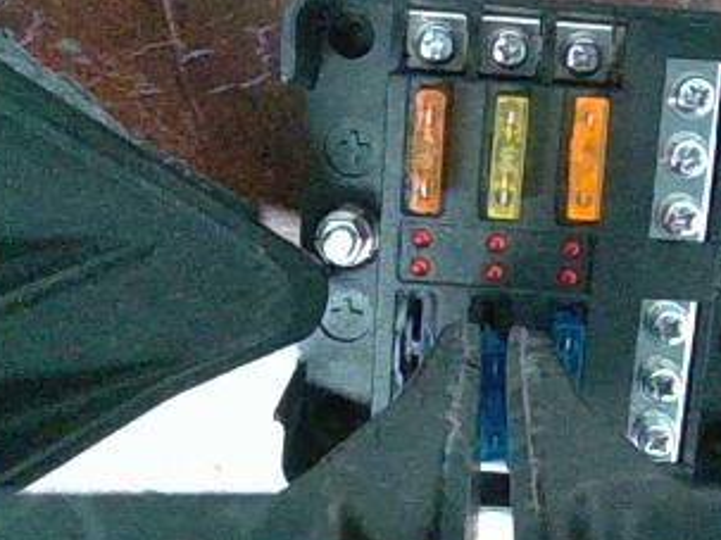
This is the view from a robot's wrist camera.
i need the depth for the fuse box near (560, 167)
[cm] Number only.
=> 14.8
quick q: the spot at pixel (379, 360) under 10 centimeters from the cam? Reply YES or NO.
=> NO.
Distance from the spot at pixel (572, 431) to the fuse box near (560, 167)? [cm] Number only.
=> 6.2
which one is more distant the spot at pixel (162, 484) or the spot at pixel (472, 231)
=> spot at pixel (162, 484)
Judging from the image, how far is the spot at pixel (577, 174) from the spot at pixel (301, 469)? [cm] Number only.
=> 6.7
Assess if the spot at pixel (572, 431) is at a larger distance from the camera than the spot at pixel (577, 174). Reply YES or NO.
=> NO.
